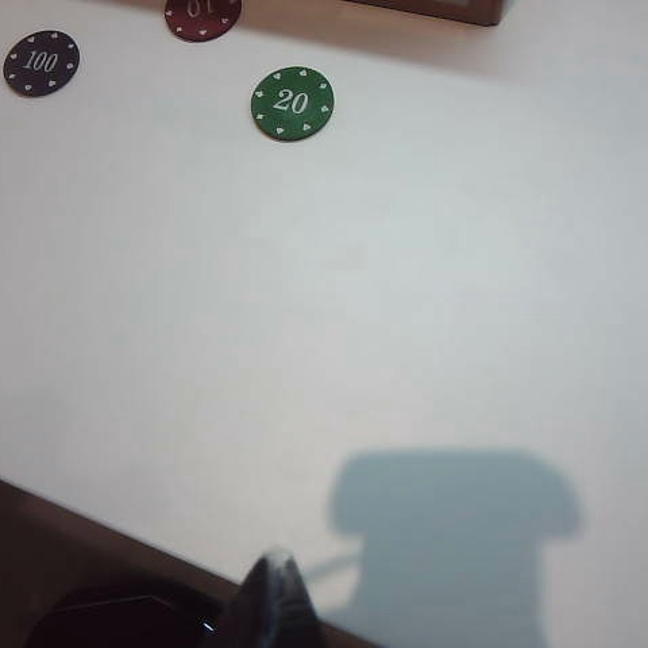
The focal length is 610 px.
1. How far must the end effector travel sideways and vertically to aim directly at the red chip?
left 6.4 cm and up 4.9 cm
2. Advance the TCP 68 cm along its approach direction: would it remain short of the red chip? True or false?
false
